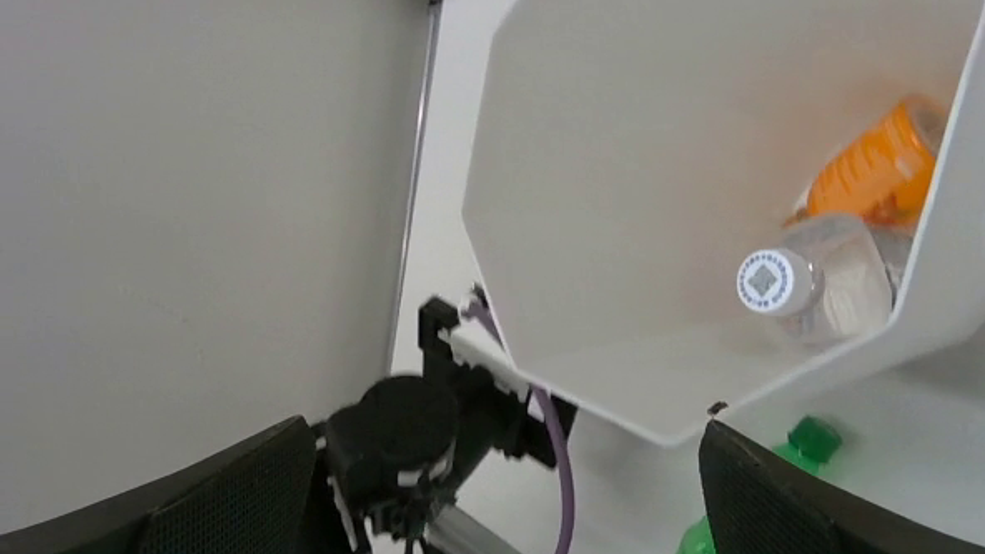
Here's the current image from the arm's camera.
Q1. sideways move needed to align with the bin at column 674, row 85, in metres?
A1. Right: 0.083 metres.

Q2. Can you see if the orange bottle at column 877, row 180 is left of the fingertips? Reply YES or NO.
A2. NO.

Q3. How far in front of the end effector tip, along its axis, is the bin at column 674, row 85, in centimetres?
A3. Around 25.9 centimetres.

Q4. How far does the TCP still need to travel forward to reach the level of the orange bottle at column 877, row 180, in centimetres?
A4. Around 22.3 centimetres.

